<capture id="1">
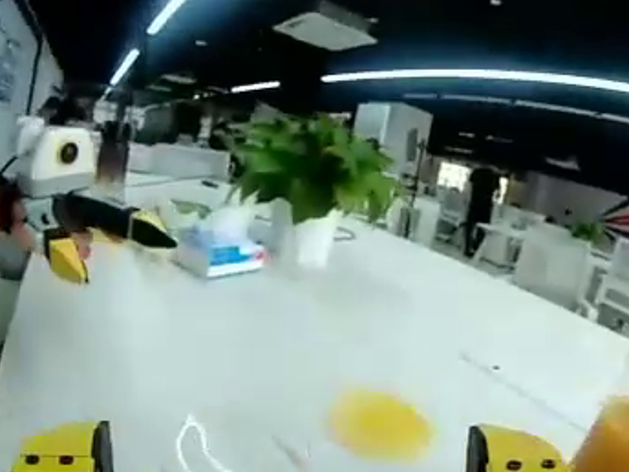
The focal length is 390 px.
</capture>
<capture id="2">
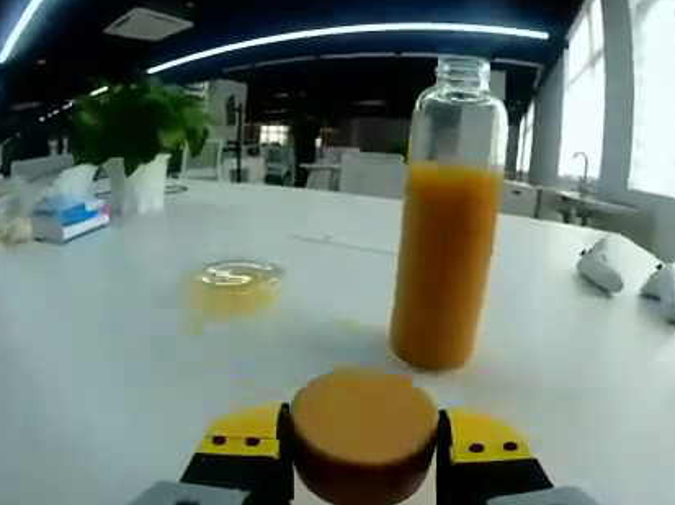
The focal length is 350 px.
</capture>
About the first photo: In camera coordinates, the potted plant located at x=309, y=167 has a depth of 71.6 cm.
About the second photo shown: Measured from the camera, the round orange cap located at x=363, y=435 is 8.6 cm away.
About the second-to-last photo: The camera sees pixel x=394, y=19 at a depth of 361.4 cm.
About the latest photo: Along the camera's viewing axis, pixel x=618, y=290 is 33.8 cm out.
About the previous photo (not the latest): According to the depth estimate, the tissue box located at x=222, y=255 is 61.8 cm from the camera.
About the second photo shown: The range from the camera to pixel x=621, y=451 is 12.9 cm.
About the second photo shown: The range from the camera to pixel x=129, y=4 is 246.9 cm.
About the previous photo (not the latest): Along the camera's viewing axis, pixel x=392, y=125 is 521.4 cm out.
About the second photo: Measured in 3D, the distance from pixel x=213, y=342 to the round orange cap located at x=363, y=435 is 20.2 cm.
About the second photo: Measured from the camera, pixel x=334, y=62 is 480.5 cm away.
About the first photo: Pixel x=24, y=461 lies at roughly 6.1 cm from the camera.
